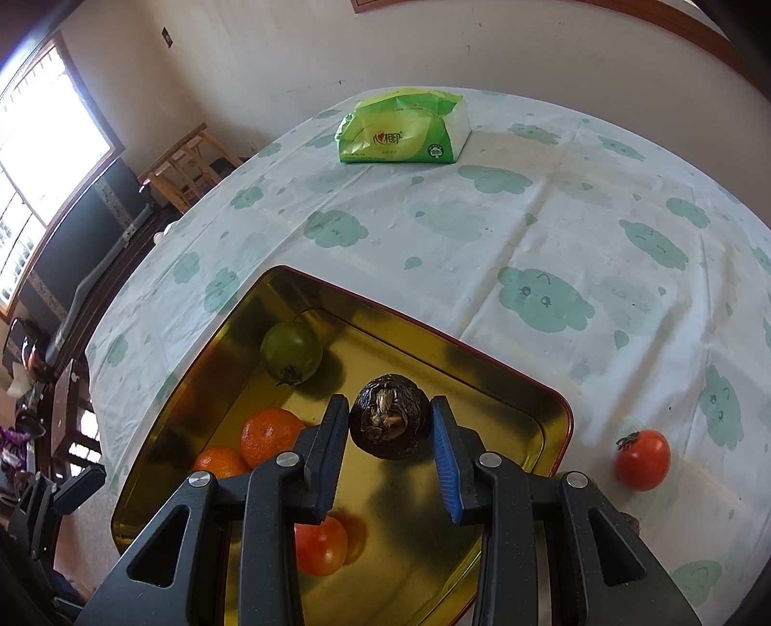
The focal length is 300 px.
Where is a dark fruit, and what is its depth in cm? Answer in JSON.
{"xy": [389, 424], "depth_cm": 10.8}
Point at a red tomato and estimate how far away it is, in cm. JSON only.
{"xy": [322, 546], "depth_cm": 10.3}
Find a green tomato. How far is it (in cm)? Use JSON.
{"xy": [290, 350], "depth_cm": 15.2}
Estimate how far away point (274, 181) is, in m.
0.334
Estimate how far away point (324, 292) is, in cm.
15.3
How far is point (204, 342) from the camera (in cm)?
21.8
